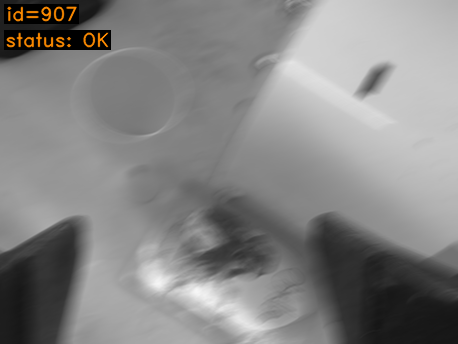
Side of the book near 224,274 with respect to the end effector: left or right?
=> Right for the book near 224,274.
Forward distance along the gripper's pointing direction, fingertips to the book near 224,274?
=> About 11 cm, forward only.
